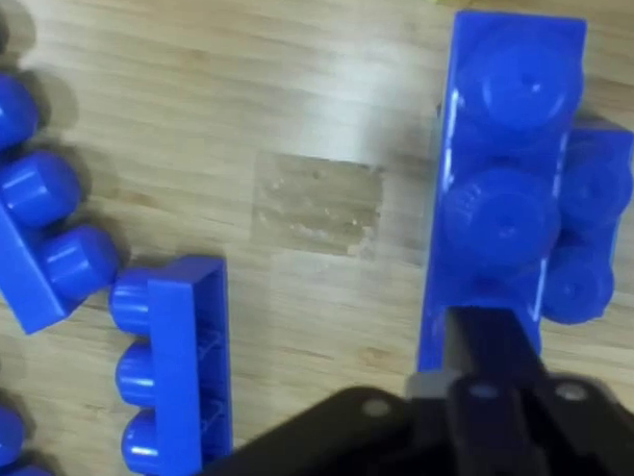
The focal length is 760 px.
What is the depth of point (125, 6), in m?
0.28
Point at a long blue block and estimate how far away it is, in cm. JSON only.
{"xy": [167, 301], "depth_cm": 28.6}
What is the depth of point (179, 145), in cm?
29.9
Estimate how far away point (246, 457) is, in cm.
10.6
